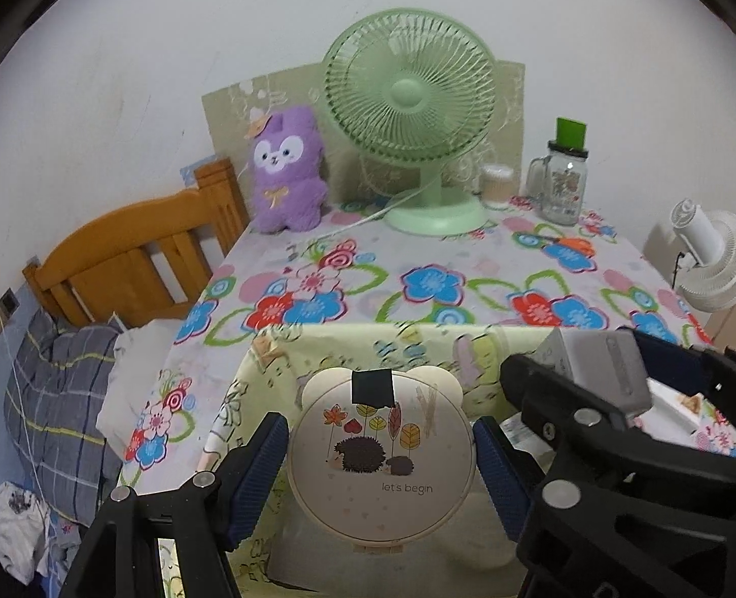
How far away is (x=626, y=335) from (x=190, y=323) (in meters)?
0.437

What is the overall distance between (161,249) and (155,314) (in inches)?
8.98

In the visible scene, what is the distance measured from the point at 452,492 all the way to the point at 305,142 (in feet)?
1.695

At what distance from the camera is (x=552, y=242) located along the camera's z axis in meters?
0.417

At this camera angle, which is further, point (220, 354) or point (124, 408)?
point (124, 408)

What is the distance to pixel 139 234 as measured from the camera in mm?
582

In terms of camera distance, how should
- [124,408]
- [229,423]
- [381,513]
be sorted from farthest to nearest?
[124,408]
[229,423]
[381,513]

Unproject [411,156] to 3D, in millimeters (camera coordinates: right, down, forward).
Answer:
(54, -184, 371)

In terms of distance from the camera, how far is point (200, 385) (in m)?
0.281

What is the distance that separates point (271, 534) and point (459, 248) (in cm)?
39.5

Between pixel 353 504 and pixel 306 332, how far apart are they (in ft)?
0.345

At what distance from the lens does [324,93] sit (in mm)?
335

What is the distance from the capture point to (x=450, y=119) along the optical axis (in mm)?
317

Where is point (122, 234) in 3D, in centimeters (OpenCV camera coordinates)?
(-59.4, -17.7, 57.5)

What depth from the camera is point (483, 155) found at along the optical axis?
0.538 m

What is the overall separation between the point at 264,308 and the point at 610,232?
59.8cm

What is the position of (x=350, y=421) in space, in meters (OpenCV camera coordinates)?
(-0.007, 0.049, 0.118)

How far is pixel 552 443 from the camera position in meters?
0.068

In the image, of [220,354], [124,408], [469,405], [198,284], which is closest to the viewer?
[469,405]

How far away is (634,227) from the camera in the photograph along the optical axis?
58.4 cm

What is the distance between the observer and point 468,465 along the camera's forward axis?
0.328ft

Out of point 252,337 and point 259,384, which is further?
point 252,337

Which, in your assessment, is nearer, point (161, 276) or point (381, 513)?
point (381, 513)
